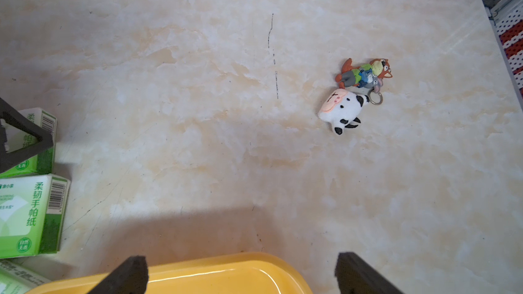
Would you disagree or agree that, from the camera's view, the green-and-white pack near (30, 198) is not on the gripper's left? Disagree
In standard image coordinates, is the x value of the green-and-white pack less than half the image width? Yes
